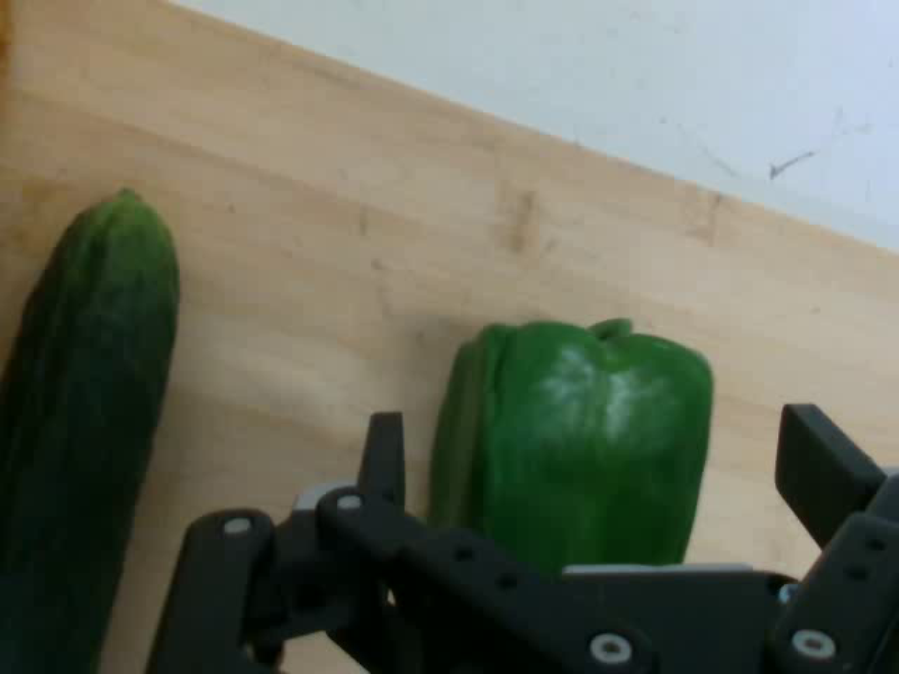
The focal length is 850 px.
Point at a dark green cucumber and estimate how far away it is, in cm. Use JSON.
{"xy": [77, 423], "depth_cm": 20.9}
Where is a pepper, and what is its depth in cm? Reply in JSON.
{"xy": [576, 437], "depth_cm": 19.7}
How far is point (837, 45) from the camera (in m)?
0.318
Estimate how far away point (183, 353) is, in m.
0.243
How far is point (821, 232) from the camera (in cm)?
29.0
